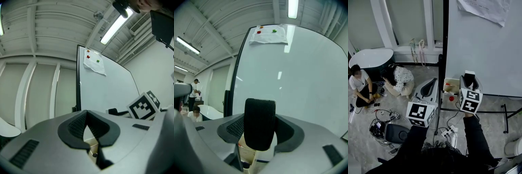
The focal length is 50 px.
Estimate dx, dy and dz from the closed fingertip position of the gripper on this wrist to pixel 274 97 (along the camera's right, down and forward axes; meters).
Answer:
(0.050, -0.022, 0.047)

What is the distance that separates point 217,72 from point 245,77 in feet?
9.66

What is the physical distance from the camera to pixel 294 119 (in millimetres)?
68

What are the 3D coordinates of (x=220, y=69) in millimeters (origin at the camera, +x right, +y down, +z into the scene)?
(-1977, -858, 2078)

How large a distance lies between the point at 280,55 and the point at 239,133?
0.869 ft

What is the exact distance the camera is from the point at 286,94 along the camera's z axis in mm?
146

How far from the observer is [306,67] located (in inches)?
5.90

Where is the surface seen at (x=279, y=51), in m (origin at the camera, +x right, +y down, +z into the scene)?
(0.079, -0.151, 0.185)

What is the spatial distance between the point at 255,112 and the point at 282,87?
110 mm

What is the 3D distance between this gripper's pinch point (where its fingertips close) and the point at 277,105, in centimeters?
7.1

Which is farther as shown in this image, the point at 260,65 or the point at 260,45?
the point at 260,45

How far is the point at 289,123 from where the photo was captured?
5.9cm

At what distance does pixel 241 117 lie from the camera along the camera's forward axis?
0.286 ft

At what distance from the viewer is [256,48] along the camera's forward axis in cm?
21.3

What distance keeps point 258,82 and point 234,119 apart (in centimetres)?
12.8

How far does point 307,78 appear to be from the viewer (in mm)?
142

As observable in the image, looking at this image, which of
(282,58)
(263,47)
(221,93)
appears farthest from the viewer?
(221,93)

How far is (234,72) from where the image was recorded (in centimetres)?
20.5

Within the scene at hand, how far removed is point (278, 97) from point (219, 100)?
2.50m

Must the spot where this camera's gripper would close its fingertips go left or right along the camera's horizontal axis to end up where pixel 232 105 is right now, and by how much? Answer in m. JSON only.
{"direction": "left", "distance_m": 0.103}

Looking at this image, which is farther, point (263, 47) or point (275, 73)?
point (263, 47)

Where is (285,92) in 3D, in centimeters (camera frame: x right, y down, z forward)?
(7.4, 1.7, 14.9)

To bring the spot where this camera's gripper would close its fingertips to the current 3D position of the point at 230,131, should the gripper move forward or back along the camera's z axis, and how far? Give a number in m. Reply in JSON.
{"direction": "back", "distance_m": 0.054}

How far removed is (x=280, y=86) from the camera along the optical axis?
0.16 metres

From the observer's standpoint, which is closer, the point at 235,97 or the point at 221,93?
the point at 235,97

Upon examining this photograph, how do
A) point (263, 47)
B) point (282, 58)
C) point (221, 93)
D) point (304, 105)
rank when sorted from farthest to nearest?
point (221, 93) → point (263, 47) → point (282, 58) → point (304, 105)
